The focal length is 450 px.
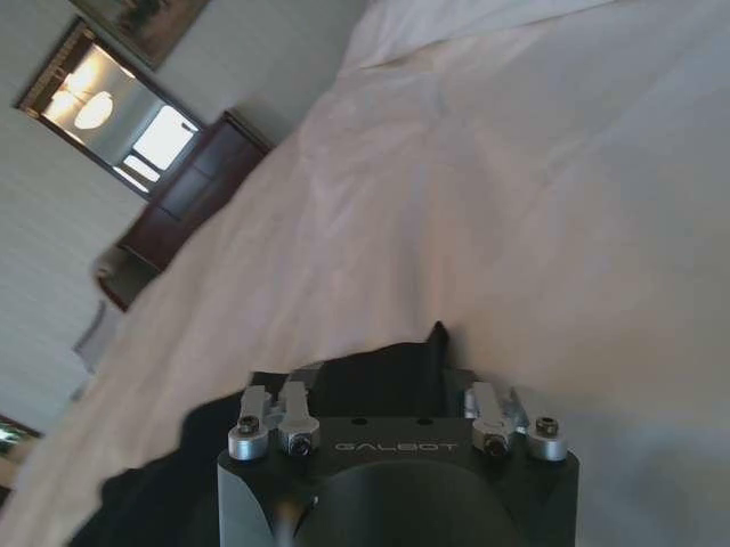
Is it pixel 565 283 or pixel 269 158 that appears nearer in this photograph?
pixel 565 283

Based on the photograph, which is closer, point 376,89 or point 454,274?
point 454,274

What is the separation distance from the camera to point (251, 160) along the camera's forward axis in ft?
9.27

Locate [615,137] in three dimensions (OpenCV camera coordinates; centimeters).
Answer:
(11.6, -6.4, 20.2)

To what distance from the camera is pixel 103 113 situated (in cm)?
297.6

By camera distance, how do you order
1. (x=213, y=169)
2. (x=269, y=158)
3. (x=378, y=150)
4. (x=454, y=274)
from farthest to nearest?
(x=213, y=169) → (x=269, y=158) → (x=378, y=150) → (x=454, y=274)

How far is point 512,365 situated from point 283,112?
3.30 meters

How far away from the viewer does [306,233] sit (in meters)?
0.52

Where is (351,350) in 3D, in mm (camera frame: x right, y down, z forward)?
(-5, 44, 272)

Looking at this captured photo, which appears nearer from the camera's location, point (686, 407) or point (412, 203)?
point (686, 407)

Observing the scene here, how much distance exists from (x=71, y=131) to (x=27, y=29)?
613 mm

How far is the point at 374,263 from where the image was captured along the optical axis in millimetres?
313

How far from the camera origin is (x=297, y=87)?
3.13m

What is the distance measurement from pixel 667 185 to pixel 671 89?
0.06 meters

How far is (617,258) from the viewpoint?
163 millimetres

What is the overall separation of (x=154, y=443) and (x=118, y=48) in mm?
3239

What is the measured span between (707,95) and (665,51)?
0.174 feet

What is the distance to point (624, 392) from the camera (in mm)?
134

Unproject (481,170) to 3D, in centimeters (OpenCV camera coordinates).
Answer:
(7.4, -6.5, 27.0)

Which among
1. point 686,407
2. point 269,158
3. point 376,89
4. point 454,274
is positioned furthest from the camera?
point 269,158

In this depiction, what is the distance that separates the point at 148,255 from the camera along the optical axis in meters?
2.94

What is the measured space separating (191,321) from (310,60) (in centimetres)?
289.2

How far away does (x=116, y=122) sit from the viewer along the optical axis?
9.883ft
